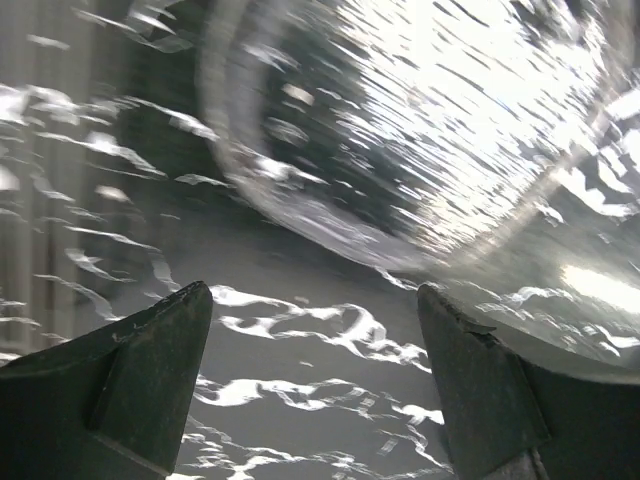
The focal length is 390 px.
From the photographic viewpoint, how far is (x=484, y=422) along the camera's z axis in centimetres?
9.5

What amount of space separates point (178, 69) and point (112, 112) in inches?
1.30

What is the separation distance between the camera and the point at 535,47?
140 mm

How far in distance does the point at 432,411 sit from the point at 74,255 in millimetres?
202

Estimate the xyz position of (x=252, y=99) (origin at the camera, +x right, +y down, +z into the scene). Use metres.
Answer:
(-0.027, -0.056, 0.150)

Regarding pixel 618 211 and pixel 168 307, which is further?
pixel 618 211

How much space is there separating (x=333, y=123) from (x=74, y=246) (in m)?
0.132

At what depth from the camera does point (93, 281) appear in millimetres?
187

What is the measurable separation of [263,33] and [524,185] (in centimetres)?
12.0

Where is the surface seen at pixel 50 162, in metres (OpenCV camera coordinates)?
(-0.115, -0.034, 0.163)

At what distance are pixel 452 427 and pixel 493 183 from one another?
9.7cm

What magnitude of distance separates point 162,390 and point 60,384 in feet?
0.144

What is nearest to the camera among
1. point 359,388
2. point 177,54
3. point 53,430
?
point 53,430

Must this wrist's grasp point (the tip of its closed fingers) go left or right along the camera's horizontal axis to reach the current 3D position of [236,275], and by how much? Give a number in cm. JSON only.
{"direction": "left", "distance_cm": 3.8}

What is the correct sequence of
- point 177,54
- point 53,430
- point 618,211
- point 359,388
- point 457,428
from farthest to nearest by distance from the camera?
point 359,388 → point 618,211 → point 177,54 → point 457,428 → point 53,430

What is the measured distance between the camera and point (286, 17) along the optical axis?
13.8 cm

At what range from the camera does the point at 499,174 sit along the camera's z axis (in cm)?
15.9

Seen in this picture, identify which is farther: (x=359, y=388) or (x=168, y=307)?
(x=359, y=388)

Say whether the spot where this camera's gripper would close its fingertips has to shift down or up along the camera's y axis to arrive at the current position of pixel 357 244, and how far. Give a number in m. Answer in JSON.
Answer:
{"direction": "up", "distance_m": 0.019}

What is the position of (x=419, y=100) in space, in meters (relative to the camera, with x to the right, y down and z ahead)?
(0.037, -0.055, 0.148)

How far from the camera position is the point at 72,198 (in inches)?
6.68

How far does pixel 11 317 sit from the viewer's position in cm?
19.8

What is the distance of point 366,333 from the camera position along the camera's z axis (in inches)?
7.68

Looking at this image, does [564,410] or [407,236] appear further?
[407,236]

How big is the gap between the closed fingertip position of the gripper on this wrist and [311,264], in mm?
32

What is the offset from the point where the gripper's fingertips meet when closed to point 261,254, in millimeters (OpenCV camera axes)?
(-25, -14, 29)

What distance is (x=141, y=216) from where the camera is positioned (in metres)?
0.172
